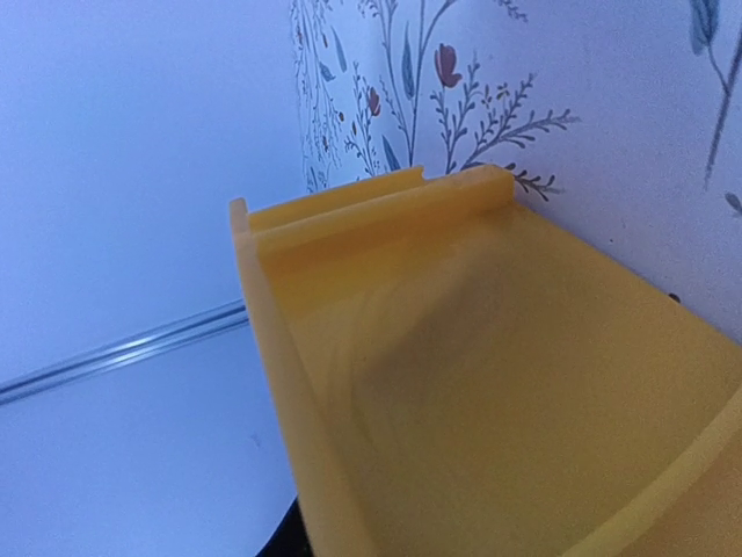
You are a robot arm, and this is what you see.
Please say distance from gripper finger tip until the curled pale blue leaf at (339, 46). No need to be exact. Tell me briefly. My estimate: 0.21 m.
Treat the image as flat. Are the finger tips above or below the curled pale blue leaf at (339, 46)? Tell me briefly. The finger tips appear below the curled pale blue leaf at (339, 46) in the image.
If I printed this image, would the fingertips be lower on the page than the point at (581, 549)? No.
